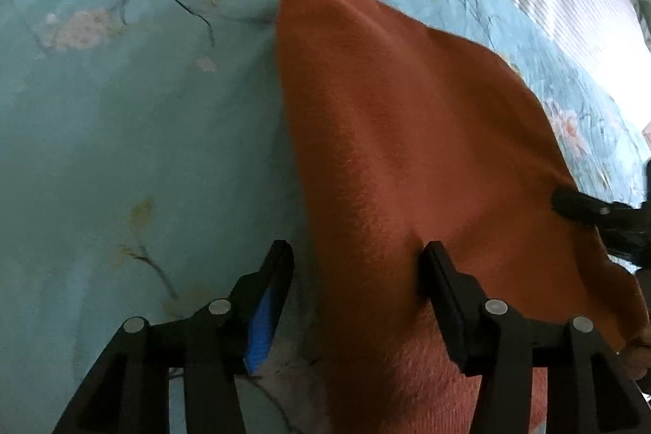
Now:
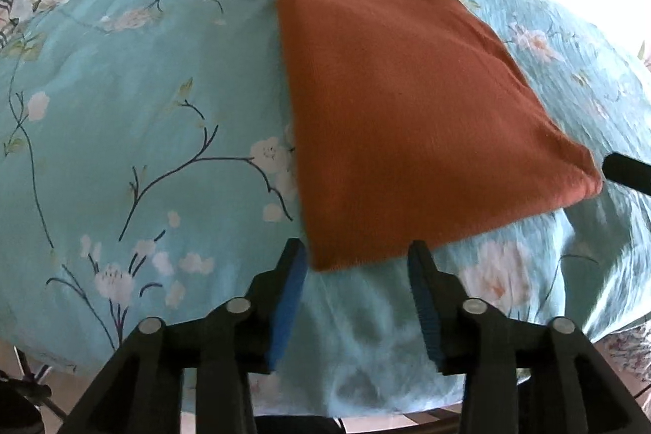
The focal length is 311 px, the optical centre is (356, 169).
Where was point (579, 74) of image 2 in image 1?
[602, 172]
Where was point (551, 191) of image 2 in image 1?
hidden
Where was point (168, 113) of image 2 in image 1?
[116, 265]
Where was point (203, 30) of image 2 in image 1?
[177, 78]
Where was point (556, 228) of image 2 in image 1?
hidden
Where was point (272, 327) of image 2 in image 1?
on the gripper
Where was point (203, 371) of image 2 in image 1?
on the gripper
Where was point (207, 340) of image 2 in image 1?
on the gripper
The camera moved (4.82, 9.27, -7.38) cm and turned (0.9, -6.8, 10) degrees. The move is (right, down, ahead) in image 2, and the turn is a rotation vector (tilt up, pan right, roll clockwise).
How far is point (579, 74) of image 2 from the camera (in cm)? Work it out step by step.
In image 1: (602, 172)
Lens distortion: too large to triangulate
Depth ≈ 39.0 cm
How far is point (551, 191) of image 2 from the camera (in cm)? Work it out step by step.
In image 1: hidden, so can't triangulate
Depth ≈ 18.4 cm
